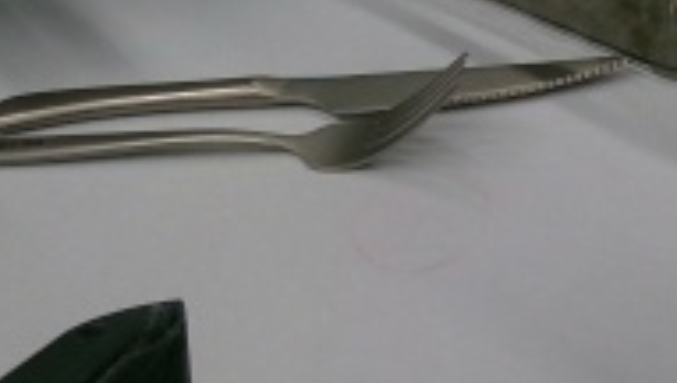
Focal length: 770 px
Camera distance of pixel (395,104)? (in mm) A rough figure will do. Leave out the unit. -> 252
How much distance separates the camera from pixel (579,19)? (in mm) A rough figure will do. Leave out the unit. -> 255
depth of pixel (168,122)
(in mm) A rough figure will do. Leave out the unit. -> 287
From this vantage point, how far off is pixel (140,161)? (in mm) A rough figure will do. Leave out the unit. -> 275
Depth of pixel (462,58) from the viewer? (in mm) A rough figure will do. Leave out the unit. -> 251
Camera distance of pixel (30,331)? (in mm) A rough figure will do. Leave out the unit. -> 226
Let me know the depth of pixel (281,150). (in mm) A rough figure will do. Leave out the unit. -> 258
